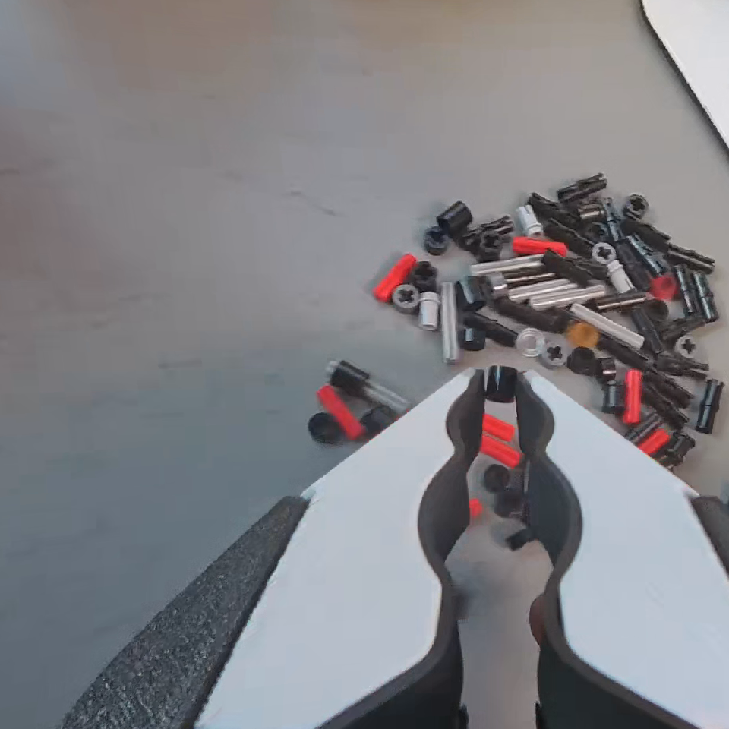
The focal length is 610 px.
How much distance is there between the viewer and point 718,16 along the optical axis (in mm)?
209

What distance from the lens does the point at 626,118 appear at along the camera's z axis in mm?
201

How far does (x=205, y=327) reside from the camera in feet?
0.593

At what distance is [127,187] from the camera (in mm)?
197

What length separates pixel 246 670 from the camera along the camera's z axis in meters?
0.070

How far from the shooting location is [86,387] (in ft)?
0.578

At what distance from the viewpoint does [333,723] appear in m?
0.062

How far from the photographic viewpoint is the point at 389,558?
8.3cm

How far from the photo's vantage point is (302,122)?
0.203 meters
